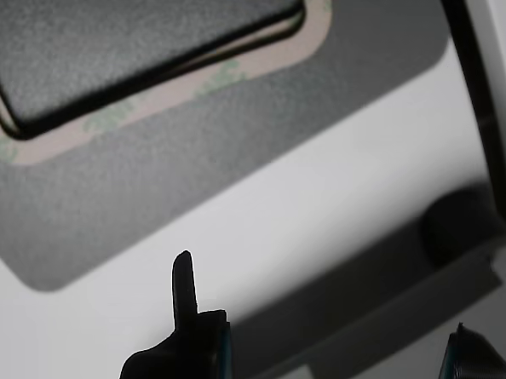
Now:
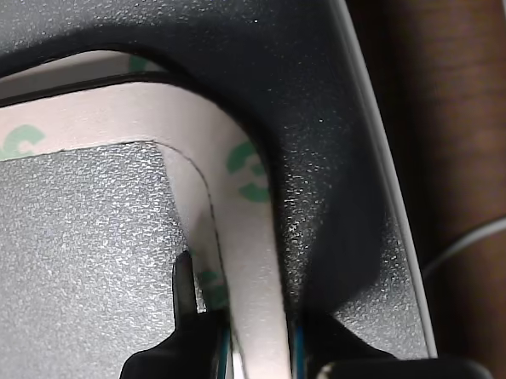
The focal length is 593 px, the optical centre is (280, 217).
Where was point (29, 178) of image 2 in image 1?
out of view
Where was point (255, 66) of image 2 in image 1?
out of view
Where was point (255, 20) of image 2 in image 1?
out of view
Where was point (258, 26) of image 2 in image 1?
out of view
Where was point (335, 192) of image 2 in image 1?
out of view
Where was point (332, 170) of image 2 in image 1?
out of view
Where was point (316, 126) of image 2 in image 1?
out of view
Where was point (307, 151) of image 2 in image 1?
out of view
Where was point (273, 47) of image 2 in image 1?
out of view
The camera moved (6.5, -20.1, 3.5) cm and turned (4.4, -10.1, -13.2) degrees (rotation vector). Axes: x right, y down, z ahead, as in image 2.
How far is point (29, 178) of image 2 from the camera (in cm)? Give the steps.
Same point in image 1: out of view, so can't triangulate
Depth by eye ≈ 11.5 cm
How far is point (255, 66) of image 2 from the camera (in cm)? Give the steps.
Same point in image 1: out of view, so can't triangulate
Depth by eye ≈ 10.3 cm
